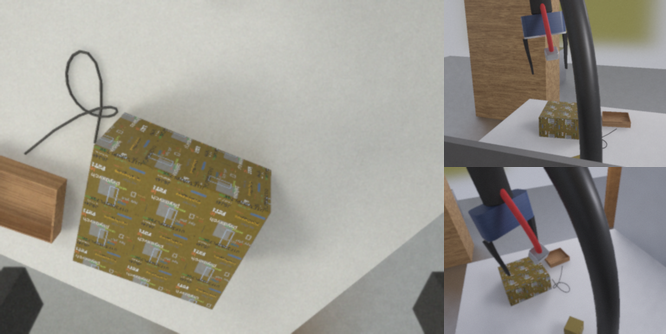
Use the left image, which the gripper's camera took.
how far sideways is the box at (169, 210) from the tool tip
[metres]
0.06 metres left.
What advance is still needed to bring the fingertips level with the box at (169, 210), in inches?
Still 9 inches.
